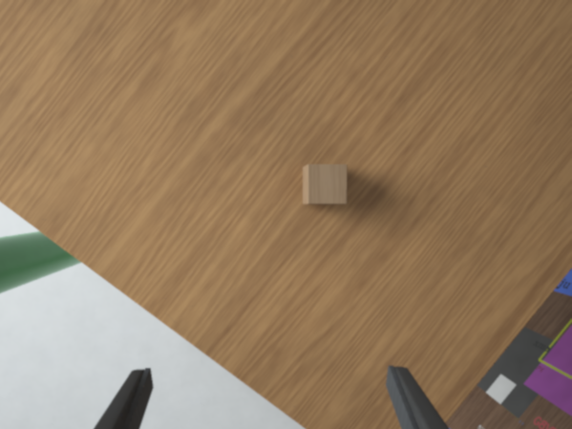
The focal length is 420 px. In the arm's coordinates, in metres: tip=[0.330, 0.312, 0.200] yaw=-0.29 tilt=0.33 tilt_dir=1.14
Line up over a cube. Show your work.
Cube: pixel (324, 183)
Spot straight below the gripper: (254, 256)
Error right in the image ≈ 0.057 m
Error up in the image ≈ 0.063 m
Image right, in the arm's axes = (cos(yaw), sin(yaw)) = (cos(-0.29), sin(-0.29)) = (0.958, -0.286)
Image up, in the arm's axes = (-sin(yaw), cos(yaw)) = (0.286, 0.958)
Move = error right × image right + error up × image up = 0.057 × (0.958, -0.286) + 0.063 × (0.286, 0.958) = (0.073, 0.044) m
Goal = tip + move = (0.330, 0.312) + (0.073, 0.044) = (0.403, 0.356) m
Distance to move = √(0.073² + 0.044²) = 0.085 m
Lined up to begin with (within 0.02 m)? 0.085 ≥ 0.02, so no
